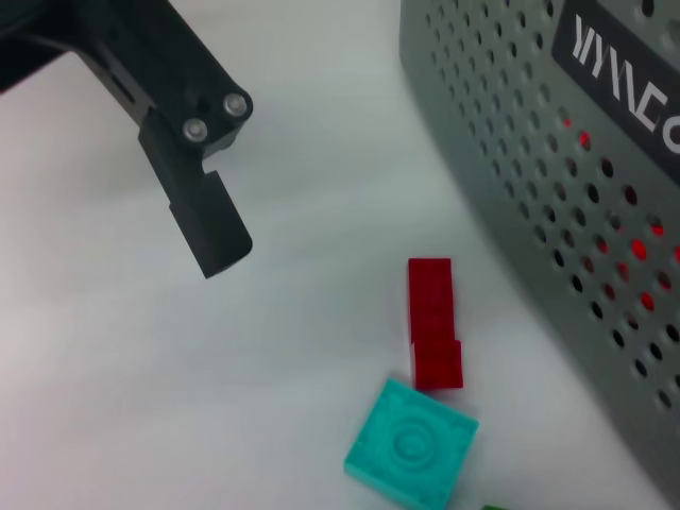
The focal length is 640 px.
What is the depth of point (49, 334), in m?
0.228
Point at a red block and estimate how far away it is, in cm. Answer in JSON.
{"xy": [432, 322], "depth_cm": 22.1}
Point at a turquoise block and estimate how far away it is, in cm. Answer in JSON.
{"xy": [413, 444], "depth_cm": 19.8}
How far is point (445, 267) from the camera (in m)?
0.232
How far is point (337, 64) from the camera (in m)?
0.314
